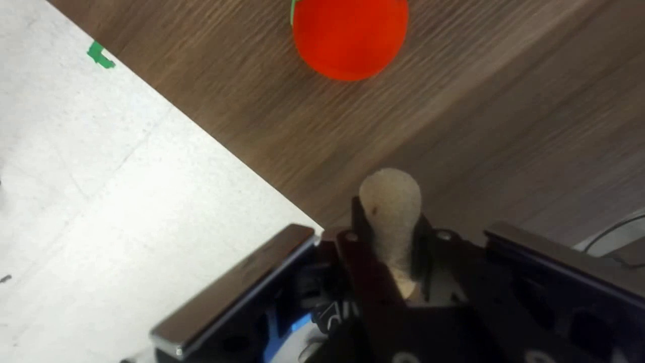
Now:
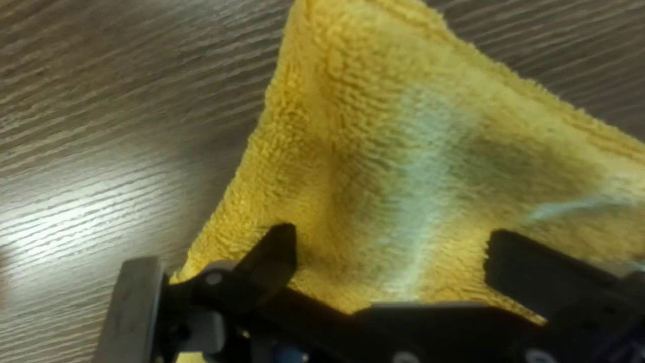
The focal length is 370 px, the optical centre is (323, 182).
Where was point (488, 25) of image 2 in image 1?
out of view
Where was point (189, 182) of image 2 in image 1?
out of view
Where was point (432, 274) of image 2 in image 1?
out of view
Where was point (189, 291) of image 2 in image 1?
on the gripper
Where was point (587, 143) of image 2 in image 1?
out of view
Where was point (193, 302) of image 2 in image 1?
on the gripper
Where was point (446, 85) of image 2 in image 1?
out of view
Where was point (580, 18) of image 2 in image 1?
out of view
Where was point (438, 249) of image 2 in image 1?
out of view
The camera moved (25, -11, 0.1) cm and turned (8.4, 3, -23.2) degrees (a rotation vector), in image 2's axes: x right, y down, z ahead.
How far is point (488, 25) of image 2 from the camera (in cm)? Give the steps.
Same point in image 1: out of view, so can't triangulate
Estimated depth ≈ 12.5 cm
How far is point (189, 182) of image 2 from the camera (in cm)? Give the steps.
Same point in image 1: out of view, so can't triangulate
Estimated depth ≈ 16.1 cm
